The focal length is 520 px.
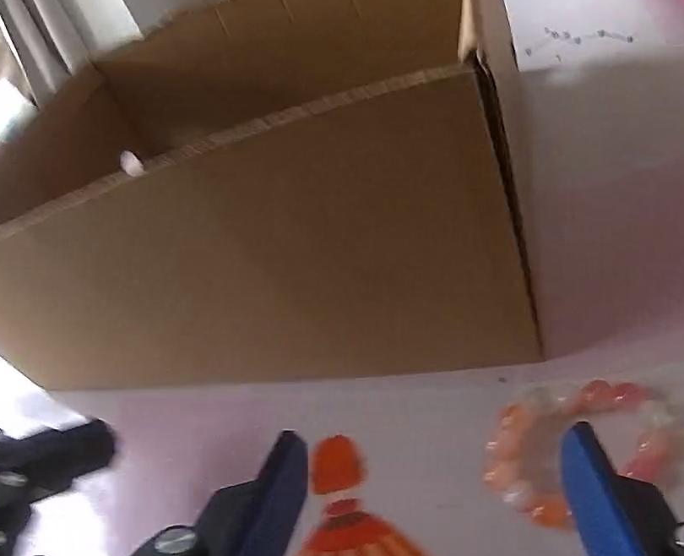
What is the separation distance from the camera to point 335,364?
0.19 m

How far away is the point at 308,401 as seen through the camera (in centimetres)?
19.8

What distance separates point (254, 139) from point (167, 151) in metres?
0.33

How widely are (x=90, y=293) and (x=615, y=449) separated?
18.5 centimetres

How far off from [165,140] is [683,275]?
1.229ft

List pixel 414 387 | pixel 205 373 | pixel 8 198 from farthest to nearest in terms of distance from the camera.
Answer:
pixel 8 198, pixel 205 373, pixel 414 387

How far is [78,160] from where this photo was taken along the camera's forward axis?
0.34 metres

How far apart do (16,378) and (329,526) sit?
10.77 inches

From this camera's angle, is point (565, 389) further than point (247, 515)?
Yes

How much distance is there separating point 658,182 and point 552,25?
18.7 centimetres

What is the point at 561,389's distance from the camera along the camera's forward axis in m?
0.15

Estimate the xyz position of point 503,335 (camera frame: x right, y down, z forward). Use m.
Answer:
(0.050, 0.018, 0.156)

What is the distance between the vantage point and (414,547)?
0.14 metres

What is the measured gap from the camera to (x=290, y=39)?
31.1cm

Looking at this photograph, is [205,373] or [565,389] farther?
[205,373]

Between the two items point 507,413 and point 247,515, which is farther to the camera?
point 507,413

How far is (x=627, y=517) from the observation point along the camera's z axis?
0.07 metres

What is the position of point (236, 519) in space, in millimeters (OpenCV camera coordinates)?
(-19, 40, 81)

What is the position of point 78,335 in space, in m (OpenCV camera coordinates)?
(-0.118, 0.023, 0.209)

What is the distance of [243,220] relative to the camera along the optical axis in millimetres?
132

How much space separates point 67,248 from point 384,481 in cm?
13.0

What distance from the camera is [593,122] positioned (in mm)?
229

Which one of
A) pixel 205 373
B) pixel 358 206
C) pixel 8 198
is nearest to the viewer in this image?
pixel 358 206
